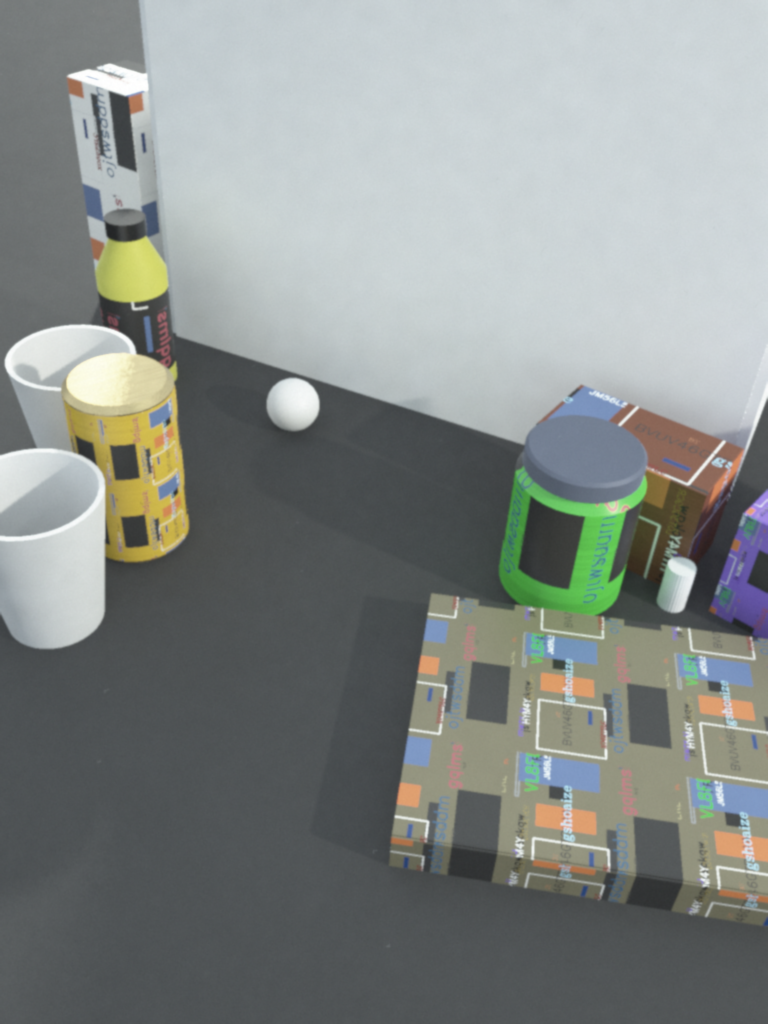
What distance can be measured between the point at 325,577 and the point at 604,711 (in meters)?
0.202

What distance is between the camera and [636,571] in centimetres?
66.9

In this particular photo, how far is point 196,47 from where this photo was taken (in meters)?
0.715

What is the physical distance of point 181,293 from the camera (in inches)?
33.56

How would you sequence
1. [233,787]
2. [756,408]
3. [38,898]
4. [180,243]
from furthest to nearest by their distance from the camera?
[180,243], [756,408], [233,787], [38,898]

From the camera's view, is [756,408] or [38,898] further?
[756,408]

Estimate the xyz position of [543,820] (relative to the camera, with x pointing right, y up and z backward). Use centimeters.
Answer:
(7.8, -15.0, -49.2)

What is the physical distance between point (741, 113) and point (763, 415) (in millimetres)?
308

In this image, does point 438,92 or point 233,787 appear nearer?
point 233,787

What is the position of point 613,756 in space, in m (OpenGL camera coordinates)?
(0.119, -0.127, -0.524)

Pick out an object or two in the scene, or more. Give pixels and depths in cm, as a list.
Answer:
- bottle (135, 288): 75.2 cm
- cap (676, 584): 63.0 cm

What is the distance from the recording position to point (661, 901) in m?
0.482

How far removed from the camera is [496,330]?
0.734 m

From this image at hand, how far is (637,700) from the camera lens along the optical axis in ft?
1.816

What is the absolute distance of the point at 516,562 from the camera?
0.623m

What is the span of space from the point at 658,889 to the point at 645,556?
0.239 meters

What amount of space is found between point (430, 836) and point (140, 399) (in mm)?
293

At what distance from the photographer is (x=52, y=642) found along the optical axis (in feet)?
1.946
